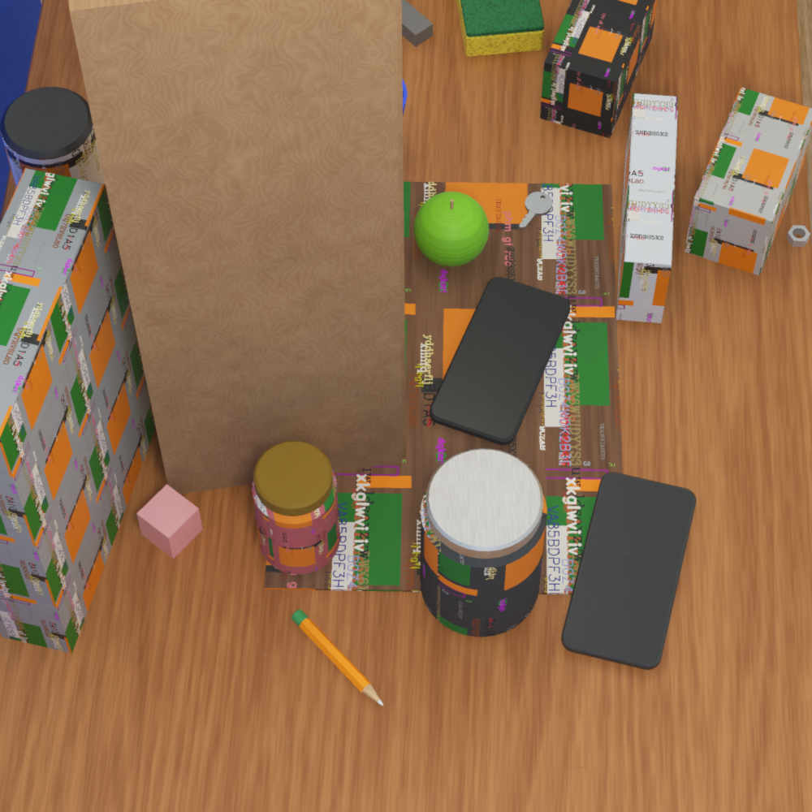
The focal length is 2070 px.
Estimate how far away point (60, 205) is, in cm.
135.1
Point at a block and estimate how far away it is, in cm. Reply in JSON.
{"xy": [170, 521], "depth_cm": 154.2}
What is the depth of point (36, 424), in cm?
132.3
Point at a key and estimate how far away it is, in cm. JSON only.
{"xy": [536, 207], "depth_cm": 172.8}
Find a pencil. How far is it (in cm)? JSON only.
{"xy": [334, 654], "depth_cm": 151.0}
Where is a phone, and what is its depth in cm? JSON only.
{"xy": [629, 571], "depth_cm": 154.3}
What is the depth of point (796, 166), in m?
1.687
